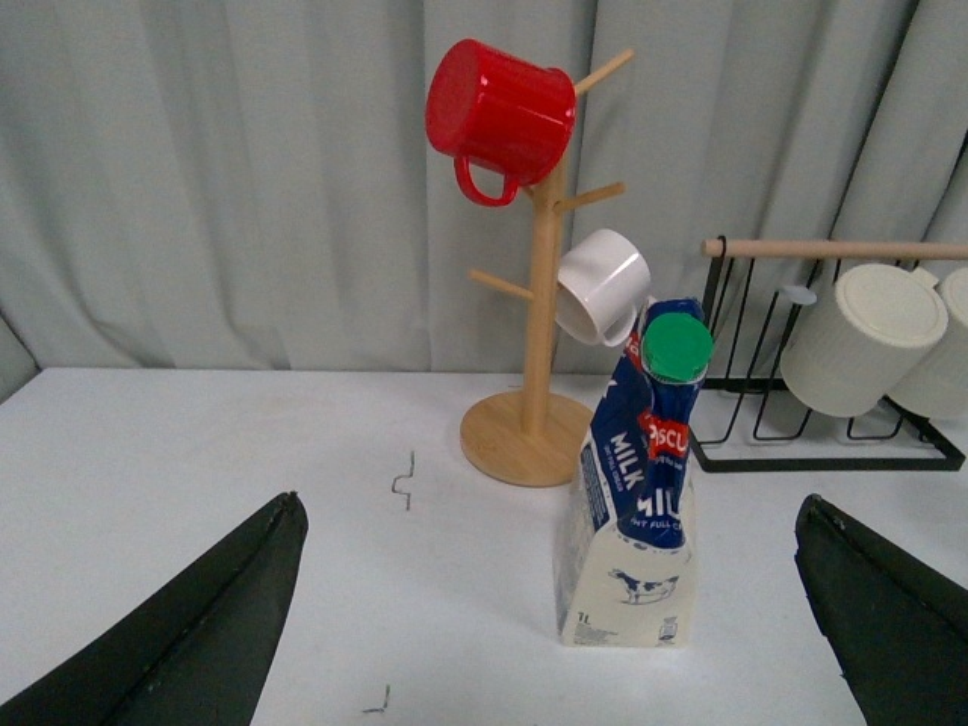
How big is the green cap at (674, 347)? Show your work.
Actual size ≈ 2.9 cm
Edge pixels: (643, 347), (711, 347)
Apparent size = 711 − 643 = 68 px
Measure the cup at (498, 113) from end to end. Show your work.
Actual size ≈ 8.5 cm
Edge pixels: (470, 198), (518, 58)
Apparent size = √((518 − 470)² + (198 − 58)²) = 148 px
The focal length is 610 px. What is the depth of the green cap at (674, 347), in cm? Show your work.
Distance from the camera = focal length × actual size ÷ apparent size = 610 × 2.9 ÷ 68 = 26.0 cm
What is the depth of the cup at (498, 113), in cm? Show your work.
Distance from the camera = focal length × actual size ÷ apparent size = 610 × 8.5 ÷ 148 = 35.0 cm
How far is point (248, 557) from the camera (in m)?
0.081
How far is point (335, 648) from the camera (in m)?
0.360
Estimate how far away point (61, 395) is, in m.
0.584
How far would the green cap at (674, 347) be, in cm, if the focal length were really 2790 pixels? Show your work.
Distance from the camera = focal length × actual size ÷ apparent size = 2790 × 2.9 ÷ 68 = 119.0 cm
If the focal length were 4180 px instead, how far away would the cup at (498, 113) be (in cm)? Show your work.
Distance from the camera = focal length × actual size ÷ apparent size = 4180 × 8.5 ÷ 148 = 240.1 cm
